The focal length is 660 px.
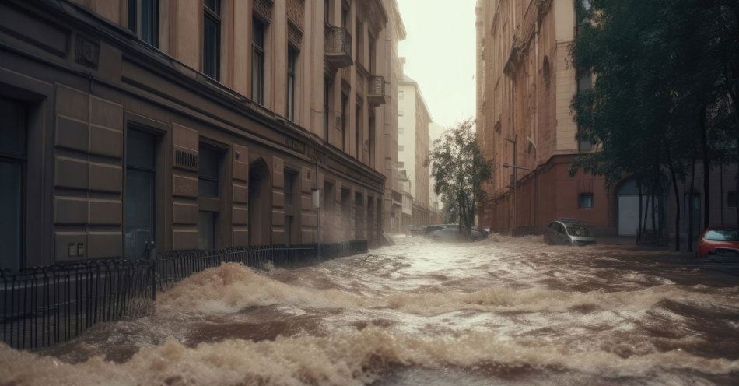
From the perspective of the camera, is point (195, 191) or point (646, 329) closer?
point (646, 329)

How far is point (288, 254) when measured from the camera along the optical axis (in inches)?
673

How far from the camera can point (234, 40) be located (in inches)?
653

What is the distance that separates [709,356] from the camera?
6.97m

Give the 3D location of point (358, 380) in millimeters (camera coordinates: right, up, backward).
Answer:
(-92, -1639, -5781)

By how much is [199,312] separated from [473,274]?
11198mm

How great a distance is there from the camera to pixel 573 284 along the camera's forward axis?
15.2 m

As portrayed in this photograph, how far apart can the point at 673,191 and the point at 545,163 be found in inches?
315

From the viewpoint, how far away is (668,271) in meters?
17.9

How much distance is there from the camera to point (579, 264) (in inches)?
849

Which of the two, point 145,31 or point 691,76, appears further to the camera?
point 691,76

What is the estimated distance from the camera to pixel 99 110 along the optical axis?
10.5 metres

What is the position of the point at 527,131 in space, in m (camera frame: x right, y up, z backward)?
(13.34, 5.15, -55.84)

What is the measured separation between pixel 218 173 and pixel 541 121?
1350 inches

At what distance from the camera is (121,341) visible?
23.4ft

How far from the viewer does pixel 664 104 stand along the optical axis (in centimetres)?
2247

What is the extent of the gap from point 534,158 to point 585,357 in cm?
4567

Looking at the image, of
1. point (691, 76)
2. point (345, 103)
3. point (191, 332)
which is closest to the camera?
point (191, 332)

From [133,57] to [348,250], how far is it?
1432 cm

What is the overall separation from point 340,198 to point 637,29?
14.0 meters

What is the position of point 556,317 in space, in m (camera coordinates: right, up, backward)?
(2.67, -1.77, -9.45)

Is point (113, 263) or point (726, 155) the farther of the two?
point (726, 155)

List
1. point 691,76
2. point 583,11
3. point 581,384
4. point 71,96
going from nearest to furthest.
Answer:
point 581,384, point 71,96, point 691,76, point 583,11
